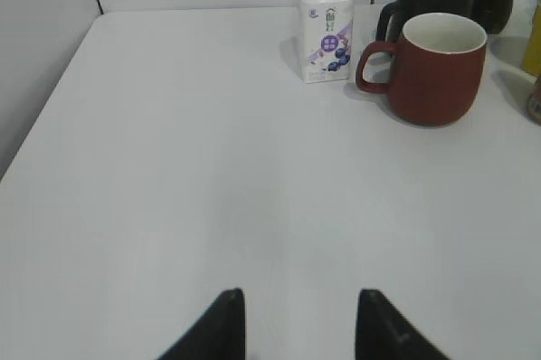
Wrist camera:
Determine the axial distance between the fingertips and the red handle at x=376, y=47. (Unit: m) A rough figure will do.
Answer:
about 0.37 meters
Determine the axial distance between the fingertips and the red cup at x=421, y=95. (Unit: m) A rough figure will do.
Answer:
about 0.34 meters
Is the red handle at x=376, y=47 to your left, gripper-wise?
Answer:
no
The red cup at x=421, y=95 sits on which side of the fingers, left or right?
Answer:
right
